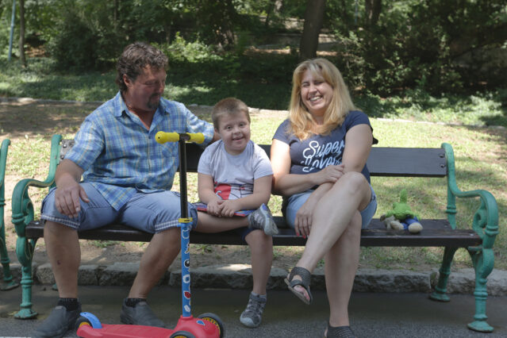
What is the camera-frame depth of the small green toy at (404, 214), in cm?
359.0
